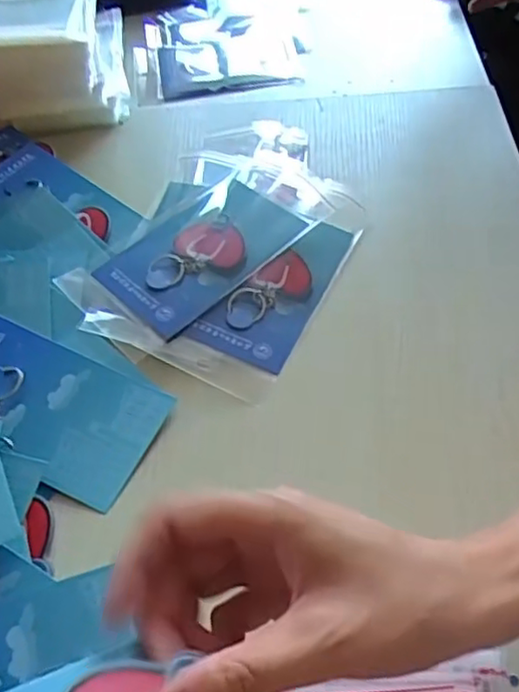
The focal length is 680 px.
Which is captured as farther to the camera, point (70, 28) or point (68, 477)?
point (70, 28)

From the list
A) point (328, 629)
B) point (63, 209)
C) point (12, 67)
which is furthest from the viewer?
point (12, 67)

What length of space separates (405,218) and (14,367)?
11.98 inches

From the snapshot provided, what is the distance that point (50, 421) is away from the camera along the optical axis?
1.328 ft

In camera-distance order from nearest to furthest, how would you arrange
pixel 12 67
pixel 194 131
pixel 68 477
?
pixel 68 477 → pixel 12 67 → pixel 194 131

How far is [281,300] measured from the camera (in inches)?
17.97

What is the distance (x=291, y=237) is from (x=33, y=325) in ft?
0.615

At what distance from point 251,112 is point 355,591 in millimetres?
517

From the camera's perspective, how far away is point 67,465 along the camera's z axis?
1.281 feet

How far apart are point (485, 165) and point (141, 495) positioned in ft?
1.281

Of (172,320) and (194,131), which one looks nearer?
(172,320)

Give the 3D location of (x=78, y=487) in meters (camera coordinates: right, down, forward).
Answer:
(-0.102, 0.080, 0.384)

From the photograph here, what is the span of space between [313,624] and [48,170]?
0.434 metres

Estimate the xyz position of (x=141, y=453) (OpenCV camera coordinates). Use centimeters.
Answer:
(-6.8, 6.2, 39.4)

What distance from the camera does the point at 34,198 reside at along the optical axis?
1.690 feet

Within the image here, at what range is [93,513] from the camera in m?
0.375

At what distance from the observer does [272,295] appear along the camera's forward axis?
1.502 ft

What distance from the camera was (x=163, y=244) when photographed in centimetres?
48.0

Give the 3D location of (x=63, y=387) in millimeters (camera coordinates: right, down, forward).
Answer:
(-121, 26, 418)

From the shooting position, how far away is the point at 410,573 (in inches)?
9.09

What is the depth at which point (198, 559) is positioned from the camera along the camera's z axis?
0.829 ft

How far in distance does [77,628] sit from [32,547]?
0.058m

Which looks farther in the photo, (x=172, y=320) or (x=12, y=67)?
(x=12, y=67)
